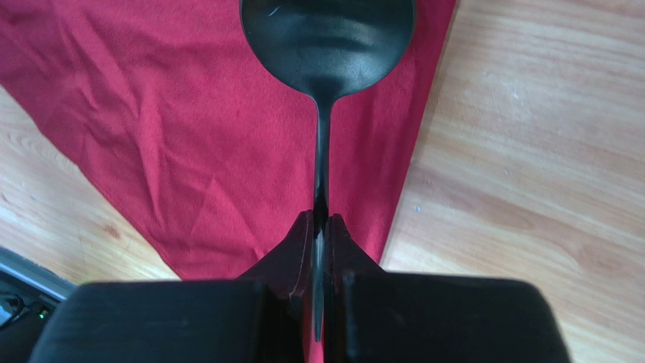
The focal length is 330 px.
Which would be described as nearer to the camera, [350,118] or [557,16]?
[557,16]

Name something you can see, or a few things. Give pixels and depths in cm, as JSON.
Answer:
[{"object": "black spoon", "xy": [327, 38], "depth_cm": 10.3}]

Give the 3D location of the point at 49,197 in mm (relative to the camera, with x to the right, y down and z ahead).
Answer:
(-235, 15, 280)

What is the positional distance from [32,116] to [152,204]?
10.6 centimetres

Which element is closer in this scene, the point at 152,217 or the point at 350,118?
the point at 350,118

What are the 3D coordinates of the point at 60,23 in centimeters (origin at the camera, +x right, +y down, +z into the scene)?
(-14.8, -9.0, 18.5)

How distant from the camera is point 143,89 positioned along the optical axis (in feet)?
0.62

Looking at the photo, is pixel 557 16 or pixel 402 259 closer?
pixel 557 16

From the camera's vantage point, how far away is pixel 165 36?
0.547 feet

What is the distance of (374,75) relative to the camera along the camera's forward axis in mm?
107

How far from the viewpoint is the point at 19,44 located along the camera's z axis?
0.664 feet

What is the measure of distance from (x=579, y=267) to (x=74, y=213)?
0.36m

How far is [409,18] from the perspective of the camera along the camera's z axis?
98 mm

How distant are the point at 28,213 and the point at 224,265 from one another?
0.22 m

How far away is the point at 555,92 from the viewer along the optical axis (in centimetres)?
12.3

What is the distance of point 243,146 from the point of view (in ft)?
0.61

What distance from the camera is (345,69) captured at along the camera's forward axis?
0.351 feet

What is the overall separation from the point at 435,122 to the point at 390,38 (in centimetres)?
5.5
